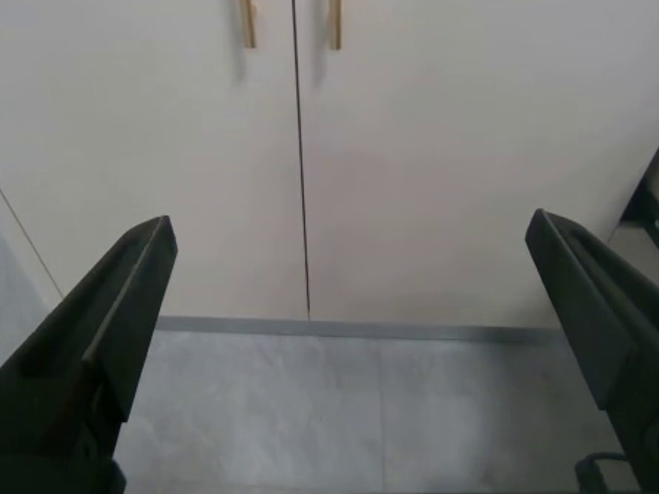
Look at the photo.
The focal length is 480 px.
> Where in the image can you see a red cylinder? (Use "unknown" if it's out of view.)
unknown
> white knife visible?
no
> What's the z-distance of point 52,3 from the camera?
45.4cm
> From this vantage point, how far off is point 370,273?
71.9cm
